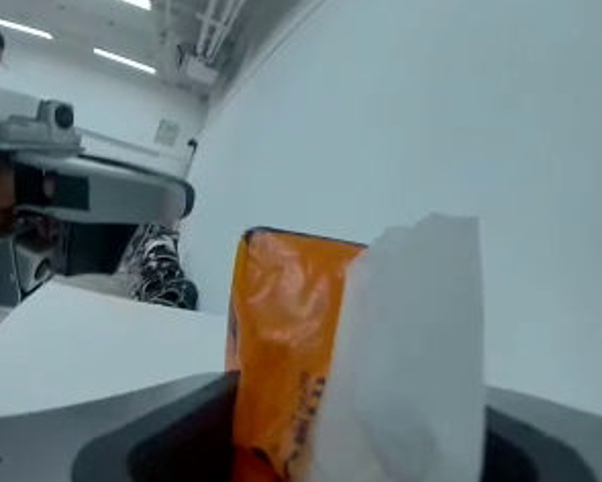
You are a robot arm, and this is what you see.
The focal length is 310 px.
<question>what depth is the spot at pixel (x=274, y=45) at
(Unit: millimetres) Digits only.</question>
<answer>2388</answer>
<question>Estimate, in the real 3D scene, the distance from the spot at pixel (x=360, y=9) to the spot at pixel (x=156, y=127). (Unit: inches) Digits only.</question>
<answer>247.5</answer>
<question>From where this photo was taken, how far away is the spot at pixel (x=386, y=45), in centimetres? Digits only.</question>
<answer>82.4</answer>
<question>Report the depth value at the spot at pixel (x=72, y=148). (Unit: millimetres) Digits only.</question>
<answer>202</answer>
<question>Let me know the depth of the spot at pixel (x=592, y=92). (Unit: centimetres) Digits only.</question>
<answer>29.5</answer>
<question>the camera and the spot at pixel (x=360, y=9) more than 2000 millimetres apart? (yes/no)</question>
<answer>No</answer>
